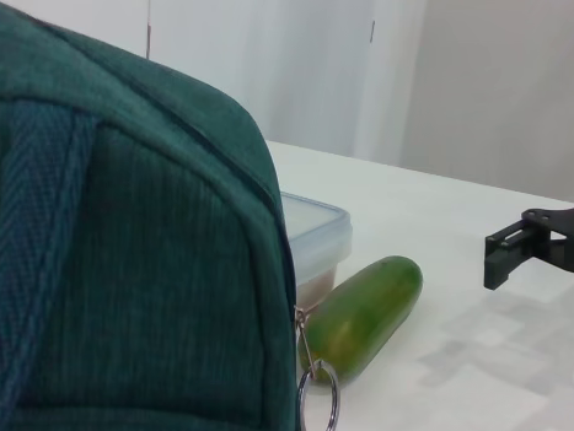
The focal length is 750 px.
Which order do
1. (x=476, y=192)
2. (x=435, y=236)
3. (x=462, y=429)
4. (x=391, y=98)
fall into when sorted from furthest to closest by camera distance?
1. (x=391, y=98)
2. (x=476, y=192)
3. (x=435, y=236)
4. (x=462, y=429)

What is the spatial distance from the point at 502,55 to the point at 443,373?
1291 mm

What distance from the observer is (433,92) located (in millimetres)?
1693

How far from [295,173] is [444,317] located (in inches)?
14.33

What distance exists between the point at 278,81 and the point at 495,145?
75.3 centimetres

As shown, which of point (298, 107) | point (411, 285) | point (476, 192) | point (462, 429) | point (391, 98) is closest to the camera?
point (462, 429)

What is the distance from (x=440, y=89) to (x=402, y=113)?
99 millimetres

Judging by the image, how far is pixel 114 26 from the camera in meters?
0.748

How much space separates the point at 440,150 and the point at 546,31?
0.335 m

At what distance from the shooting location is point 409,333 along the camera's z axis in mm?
524

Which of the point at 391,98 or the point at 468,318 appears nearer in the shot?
the point at 468,318

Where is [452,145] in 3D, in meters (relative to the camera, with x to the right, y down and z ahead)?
(0.378, -0.160, 1.712)

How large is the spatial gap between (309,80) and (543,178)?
0.721m

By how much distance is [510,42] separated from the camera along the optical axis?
1615 millimetres

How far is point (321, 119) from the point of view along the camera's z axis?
1.290 m

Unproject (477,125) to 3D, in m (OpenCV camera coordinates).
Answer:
(0.426, -0.201, 1.684)

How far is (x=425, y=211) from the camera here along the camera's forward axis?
0.804 metres

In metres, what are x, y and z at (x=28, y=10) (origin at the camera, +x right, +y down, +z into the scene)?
(-0.220, -0.176, 0.641)

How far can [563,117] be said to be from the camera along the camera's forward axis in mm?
1623

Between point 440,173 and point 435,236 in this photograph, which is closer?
point 435,236

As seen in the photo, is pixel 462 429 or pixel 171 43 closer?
pixel 462 429

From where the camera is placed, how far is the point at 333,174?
89.5 cm

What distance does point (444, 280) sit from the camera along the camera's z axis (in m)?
0.624
